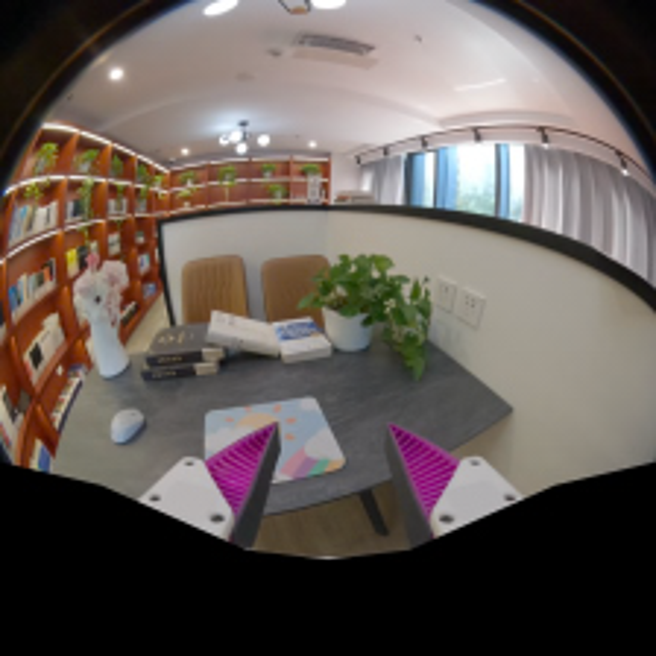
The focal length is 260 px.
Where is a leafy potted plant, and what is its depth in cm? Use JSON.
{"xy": [352, 294], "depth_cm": 62.3}
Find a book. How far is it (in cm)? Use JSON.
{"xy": [180, 344], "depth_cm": 63.6}
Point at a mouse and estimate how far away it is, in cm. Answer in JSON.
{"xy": [127, 426], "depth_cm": 38.6}
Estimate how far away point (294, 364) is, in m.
0.696
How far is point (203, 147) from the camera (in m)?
2.965
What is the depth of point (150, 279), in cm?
341.9
